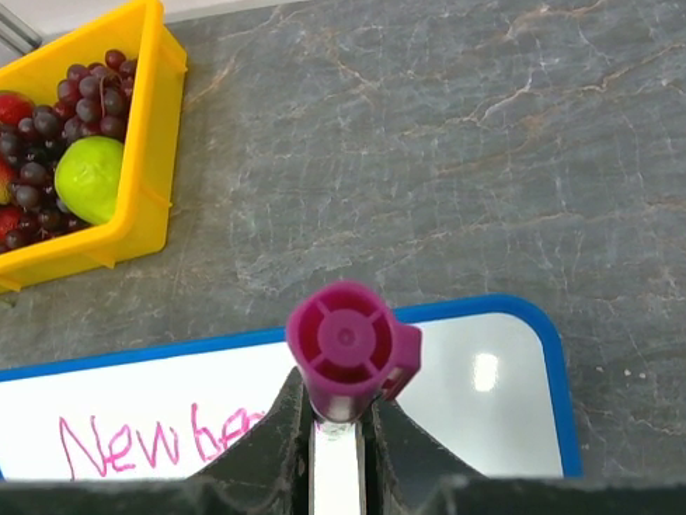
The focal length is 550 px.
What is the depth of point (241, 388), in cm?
22.7
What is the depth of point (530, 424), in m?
0.188
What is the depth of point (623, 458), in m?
0.278
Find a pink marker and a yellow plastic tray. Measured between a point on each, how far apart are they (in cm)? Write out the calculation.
Pink marker: at (352, 350), depth: about 8.1 cm
Yellow plastic tray: at (133, 30), depth: about 51.4 cm
Gap across the image: about 34.0 cm
Depth gap = 51.4 - 8.1 = 43.3 cm
Straight-line distance = sqrt(gap across the image^2 + depth gap^2) = sqrt(34.0^2 + 43.3^2) = 55.1 cm
